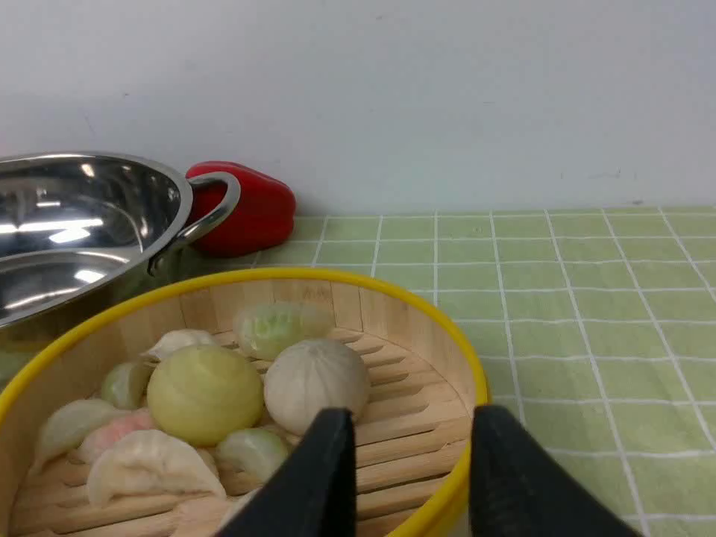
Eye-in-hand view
Seen from the camera, the surface at (116, 156) lies further off than the surface at (66, 447) by about 22.2 cm.
Of the two, the surface at (357, 117) and the surface at (50, 309), the one nearest the camera is the surface at (50, 309).
The surface at (269, 173) has a depth from the camera of 59.7 cm.
The vector from the surface at (151, 344) to the surface at (444, 99) has a length of 30.3 cm.
